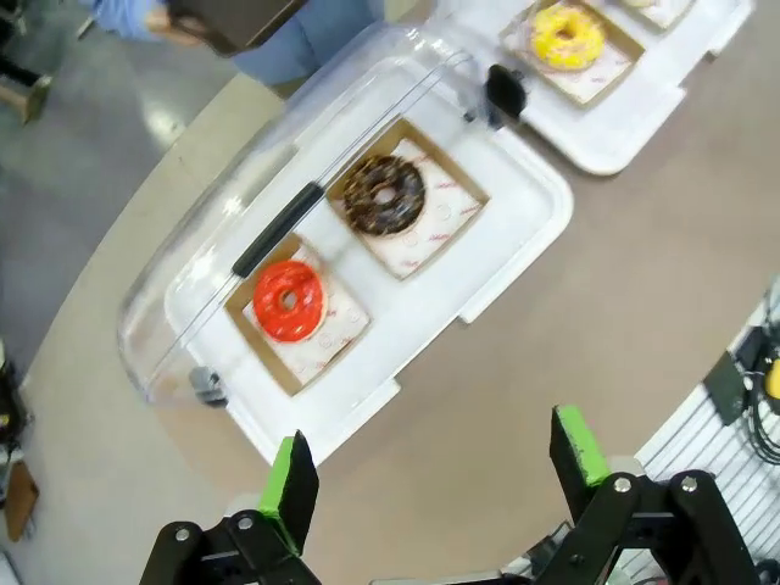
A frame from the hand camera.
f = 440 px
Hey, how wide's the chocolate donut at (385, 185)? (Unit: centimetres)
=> About 9cm.
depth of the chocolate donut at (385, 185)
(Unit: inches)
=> About 18in.
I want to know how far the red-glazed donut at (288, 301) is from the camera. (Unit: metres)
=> About 0.50m.
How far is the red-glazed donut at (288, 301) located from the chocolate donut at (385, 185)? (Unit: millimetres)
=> About 172mm.
